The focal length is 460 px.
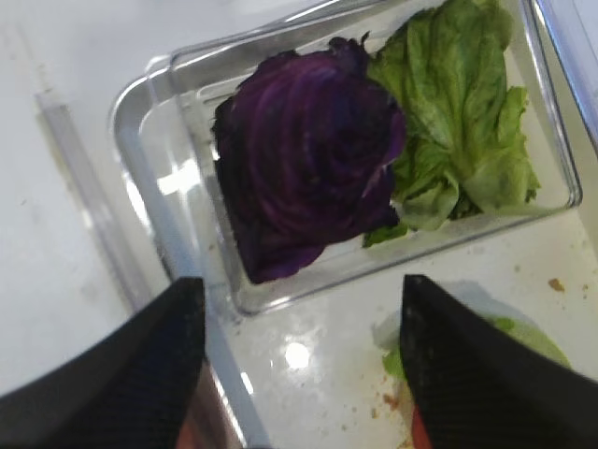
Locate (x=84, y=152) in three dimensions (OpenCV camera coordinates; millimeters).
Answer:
(-123, -29, 262)

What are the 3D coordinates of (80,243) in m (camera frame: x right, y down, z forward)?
(-0.125, 0.023, 0.264)

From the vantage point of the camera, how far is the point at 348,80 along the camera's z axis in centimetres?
23.5

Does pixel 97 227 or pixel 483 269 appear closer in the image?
pixel 97 227

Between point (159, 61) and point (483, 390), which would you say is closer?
point (483, 390)

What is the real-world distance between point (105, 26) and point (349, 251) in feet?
0.630

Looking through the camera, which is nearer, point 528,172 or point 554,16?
point 528,172

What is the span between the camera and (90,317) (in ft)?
0.868

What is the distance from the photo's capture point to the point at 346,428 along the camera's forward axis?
0.279 meters

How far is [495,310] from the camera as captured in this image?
288 millimetres

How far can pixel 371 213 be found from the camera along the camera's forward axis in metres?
0.258

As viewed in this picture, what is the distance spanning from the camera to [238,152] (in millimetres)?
244

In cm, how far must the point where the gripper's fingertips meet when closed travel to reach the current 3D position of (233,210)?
14.1

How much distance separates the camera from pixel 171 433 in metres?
0.096

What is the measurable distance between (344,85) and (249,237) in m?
0.097

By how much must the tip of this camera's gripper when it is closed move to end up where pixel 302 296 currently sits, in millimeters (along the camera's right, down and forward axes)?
(0, 28, 154)

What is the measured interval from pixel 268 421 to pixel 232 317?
0.215 feet

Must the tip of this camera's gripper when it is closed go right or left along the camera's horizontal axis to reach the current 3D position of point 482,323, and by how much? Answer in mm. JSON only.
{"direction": "right", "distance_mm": 35}

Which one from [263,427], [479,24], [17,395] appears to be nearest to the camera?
[17,395]

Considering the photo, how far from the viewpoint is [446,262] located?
28.4cm

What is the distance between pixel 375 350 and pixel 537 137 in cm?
16.6

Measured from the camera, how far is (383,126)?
23.6 centimetres

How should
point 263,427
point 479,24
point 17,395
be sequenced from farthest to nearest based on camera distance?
point 263,427, point 479,24, point 17,395

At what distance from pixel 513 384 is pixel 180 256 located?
22.4cm

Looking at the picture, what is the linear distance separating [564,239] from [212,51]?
0.805 ft

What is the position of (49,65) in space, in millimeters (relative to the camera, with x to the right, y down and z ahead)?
(-140, -77, 260)

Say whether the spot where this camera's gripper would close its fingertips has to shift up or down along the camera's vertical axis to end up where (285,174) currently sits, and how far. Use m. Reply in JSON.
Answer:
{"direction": "up", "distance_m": 0.043}
